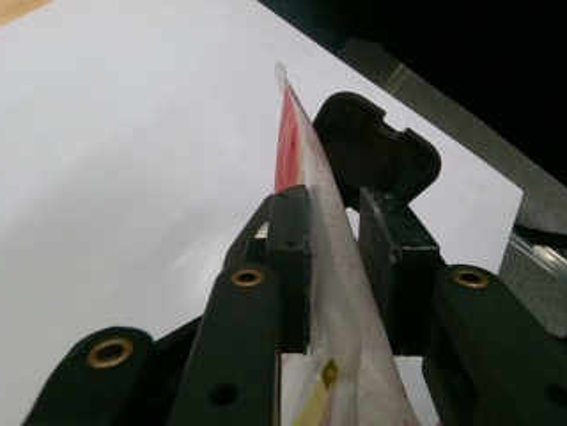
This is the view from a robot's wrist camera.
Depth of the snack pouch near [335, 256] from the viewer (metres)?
It's 0.089 m away.
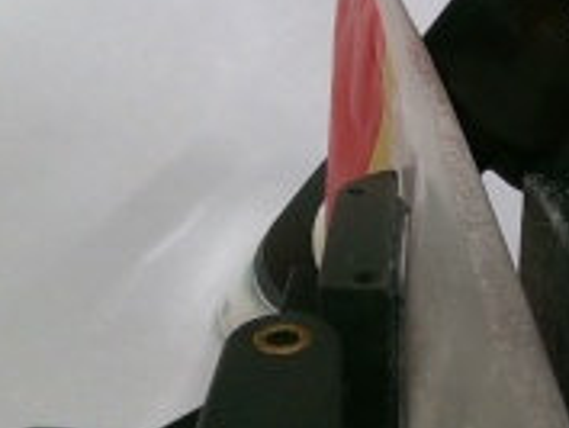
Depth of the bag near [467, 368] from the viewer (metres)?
It's 0.077 m away.
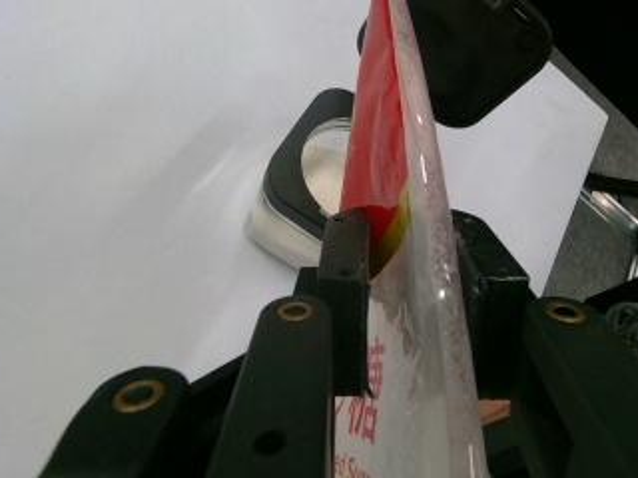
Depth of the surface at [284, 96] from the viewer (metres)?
It's 0.302 m away.
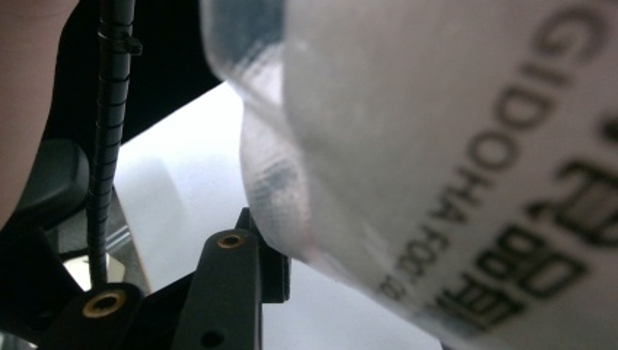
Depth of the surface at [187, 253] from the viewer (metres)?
It's 0.268 m away.
